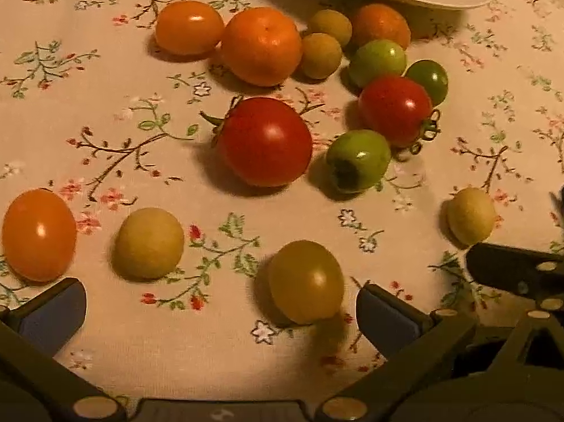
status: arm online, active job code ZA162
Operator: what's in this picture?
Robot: a bunch of small round fruits that look like tomatoes in red, orange, yellow and green are scattered on a flowery tablecloth, with a dark gripper reaching in from the bottom.
Operator: Give your best guess for how wide the red tomato at (x=265, y=142) is. [cm] Just the number.
Robot: 3.1
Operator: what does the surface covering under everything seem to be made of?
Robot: it looks like fabric with a printed pattern.
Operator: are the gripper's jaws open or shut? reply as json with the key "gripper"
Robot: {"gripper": "open"}
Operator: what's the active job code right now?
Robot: the active job code is ZA162.
